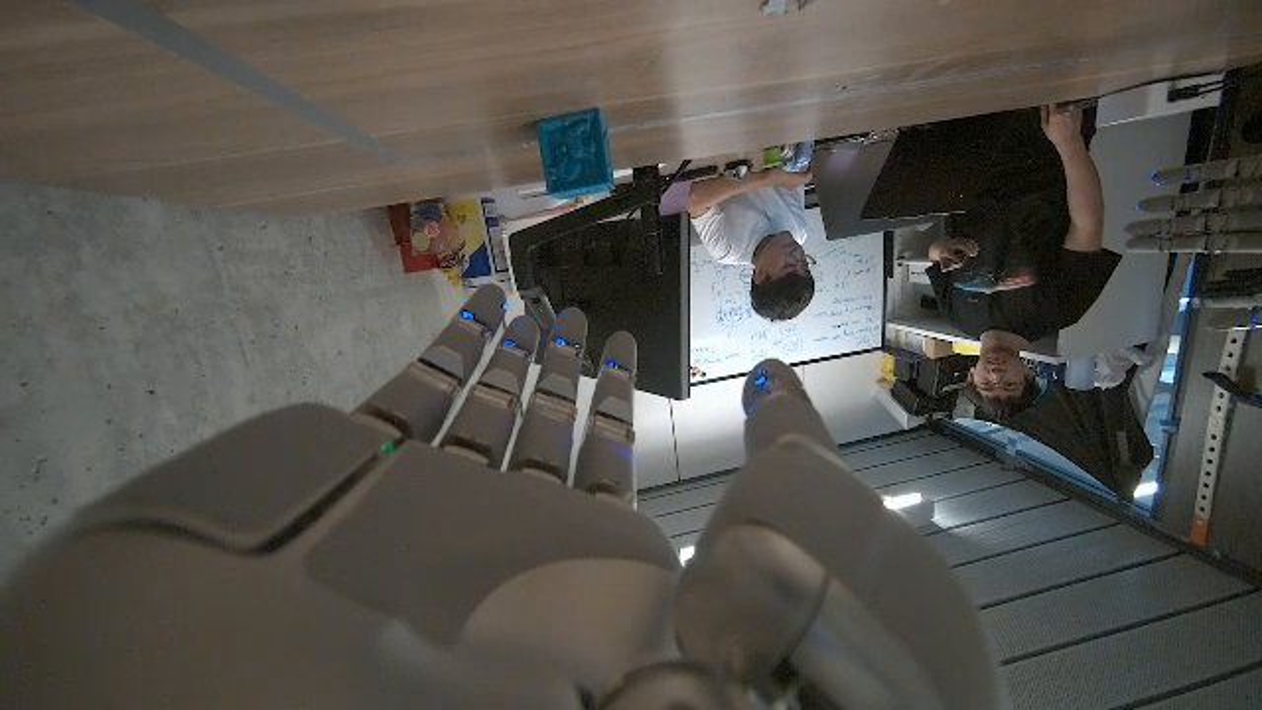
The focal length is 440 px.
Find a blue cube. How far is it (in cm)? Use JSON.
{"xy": [576, 156], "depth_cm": 36.1}
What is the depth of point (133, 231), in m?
0.378
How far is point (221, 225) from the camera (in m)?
0.482
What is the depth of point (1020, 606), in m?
1.715
